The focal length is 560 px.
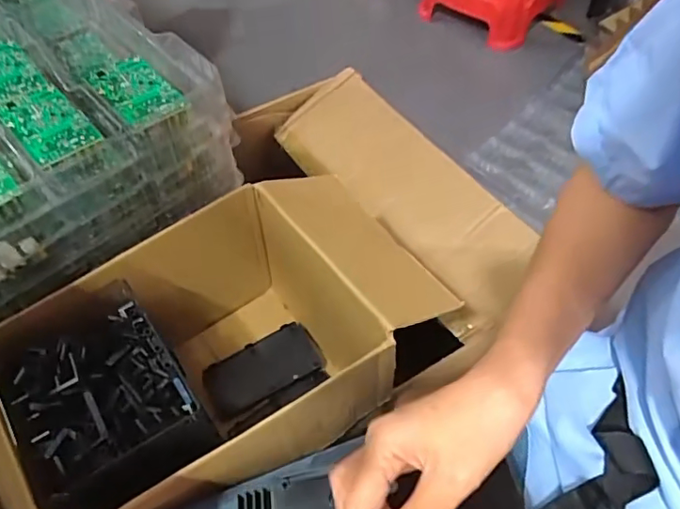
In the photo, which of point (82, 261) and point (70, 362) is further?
point (82, 261)

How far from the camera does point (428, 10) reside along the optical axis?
1911mm

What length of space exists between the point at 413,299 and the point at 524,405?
21.4 centimetres

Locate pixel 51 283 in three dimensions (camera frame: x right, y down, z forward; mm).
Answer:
(-278, 29, 508)

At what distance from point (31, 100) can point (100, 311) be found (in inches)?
8.07

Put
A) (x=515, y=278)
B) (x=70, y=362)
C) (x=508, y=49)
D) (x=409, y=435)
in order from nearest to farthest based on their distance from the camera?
1. (x=409, y=435)
2. (x=70, y=362)
3. (x=515, y=278)
4. (x=508, y=49)

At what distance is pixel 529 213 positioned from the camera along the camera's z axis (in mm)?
1407

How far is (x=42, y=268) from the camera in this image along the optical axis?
19.44 inches

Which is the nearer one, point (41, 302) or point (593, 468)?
point (593, 468)

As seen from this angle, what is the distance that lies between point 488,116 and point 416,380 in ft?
3.449

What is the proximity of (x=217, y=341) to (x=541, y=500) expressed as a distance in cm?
41.3

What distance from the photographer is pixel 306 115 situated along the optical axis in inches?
42.49

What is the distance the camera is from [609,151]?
1.241 ft

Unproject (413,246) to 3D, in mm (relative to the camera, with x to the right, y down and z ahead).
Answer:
(115, -8, 935)

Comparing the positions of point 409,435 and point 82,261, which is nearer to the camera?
point 409,435

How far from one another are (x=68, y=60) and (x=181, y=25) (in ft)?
4.063

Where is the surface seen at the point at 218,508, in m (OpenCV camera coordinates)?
(-0.098, 0.205, 0.421)

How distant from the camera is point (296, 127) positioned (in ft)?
3.556

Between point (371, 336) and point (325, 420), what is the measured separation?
9.3cm

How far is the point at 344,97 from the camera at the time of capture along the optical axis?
1.085m

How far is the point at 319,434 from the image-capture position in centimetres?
50.3

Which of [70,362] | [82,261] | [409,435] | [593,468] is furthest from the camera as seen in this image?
[82,261]

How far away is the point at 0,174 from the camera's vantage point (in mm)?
450
